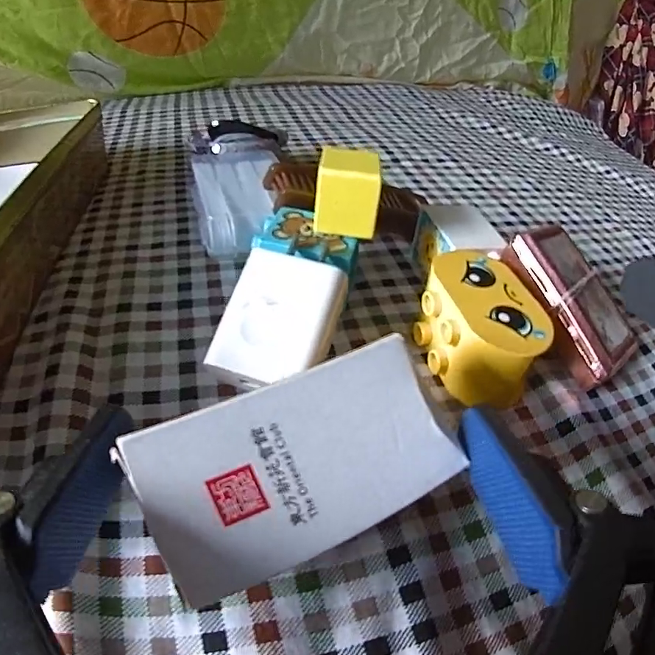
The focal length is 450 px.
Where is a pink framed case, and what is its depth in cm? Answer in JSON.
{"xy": [577, 303], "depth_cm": 16.1}
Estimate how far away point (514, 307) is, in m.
0.155
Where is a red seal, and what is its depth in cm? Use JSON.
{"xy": [238, 495], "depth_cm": 8.7}
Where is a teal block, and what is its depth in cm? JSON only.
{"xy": [305, 242], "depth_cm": 18.0}
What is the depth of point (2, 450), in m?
0.126
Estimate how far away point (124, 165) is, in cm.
30.9
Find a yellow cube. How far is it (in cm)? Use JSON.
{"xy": [347, 190], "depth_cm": 17.1}
